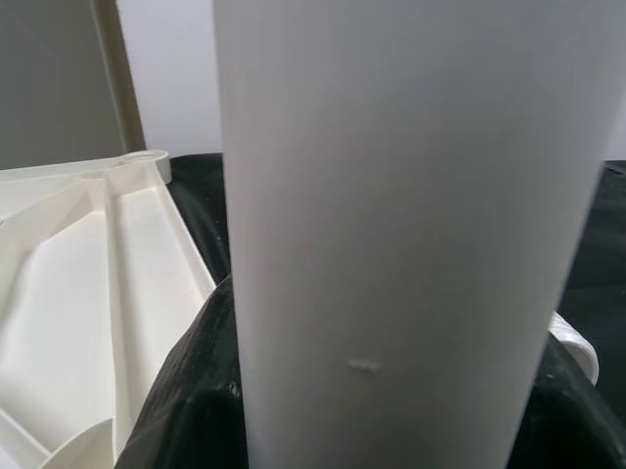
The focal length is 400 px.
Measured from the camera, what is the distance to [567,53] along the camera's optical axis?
0.043 meters

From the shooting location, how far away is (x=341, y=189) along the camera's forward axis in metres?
0.049

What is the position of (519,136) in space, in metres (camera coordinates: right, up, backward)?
(0.024, 0.011, -0.046)

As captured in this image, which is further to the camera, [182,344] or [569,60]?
[182,344]

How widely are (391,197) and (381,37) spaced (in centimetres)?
1.8

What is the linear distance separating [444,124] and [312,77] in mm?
16

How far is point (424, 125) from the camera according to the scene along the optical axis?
0.149ft

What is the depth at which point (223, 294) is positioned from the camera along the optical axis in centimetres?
7.2

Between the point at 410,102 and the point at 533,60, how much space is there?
1.4 centimetres

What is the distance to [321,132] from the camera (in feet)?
0.155

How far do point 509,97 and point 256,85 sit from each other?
29 mm

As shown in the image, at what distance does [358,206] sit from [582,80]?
0.096 feet

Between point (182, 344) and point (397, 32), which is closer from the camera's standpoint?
point (397, 32)

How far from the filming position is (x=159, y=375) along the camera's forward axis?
64 millimetres

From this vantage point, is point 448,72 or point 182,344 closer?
point 448,72

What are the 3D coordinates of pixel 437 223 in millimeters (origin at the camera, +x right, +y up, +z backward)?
(16, 1, -50)

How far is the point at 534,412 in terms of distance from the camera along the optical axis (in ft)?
0.199

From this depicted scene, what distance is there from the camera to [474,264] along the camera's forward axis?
0.052m

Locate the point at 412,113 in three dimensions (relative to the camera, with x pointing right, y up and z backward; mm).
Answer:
(11, 13, -45)

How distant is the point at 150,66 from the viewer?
1.806 feet
